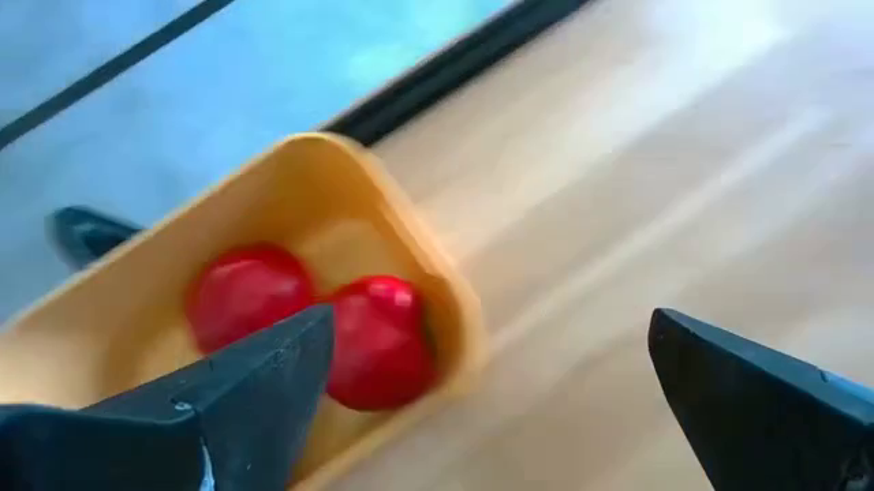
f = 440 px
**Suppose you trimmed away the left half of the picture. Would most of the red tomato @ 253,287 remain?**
no

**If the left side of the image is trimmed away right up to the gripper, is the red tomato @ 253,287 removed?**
yes

